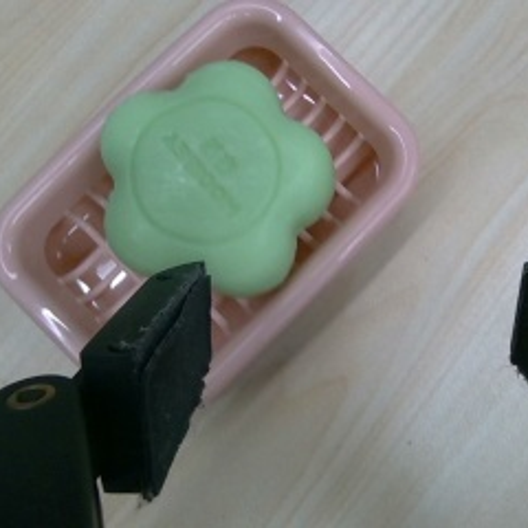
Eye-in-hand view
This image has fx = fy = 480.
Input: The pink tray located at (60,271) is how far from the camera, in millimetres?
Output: 154 mm
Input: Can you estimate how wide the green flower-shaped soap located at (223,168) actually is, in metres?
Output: 0.057 m
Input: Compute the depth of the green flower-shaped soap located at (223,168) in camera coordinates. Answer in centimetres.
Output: 12.3 cm
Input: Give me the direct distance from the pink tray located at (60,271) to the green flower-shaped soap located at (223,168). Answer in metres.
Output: 0.072 m
